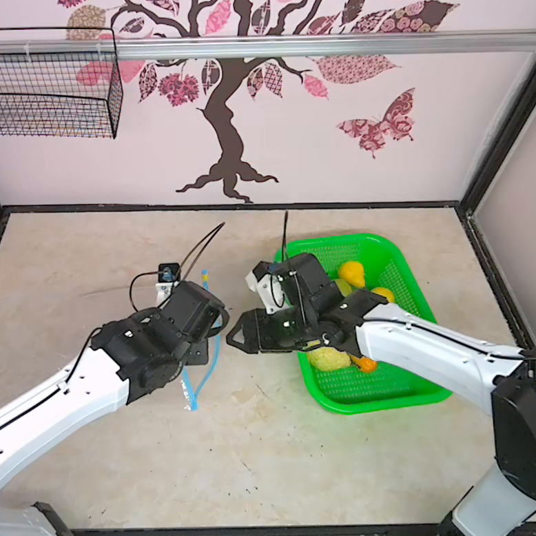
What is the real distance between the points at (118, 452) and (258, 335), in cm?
34.5
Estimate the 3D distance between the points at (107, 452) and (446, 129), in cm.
99.1
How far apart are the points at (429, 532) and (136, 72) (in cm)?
96.7
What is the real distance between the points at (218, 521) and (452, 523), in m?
0.350
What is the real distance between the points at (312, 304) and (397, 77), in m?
0.601
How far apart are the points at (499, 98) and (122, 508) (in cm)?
110.6
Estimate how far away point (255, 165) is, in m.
1.203
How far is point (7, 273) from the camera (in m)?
1.126
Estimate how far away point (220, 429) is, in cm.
89.4
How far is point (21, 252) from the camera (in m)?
1.163
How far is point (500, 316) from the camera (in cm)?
103.8
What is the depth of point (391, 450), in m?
0.871
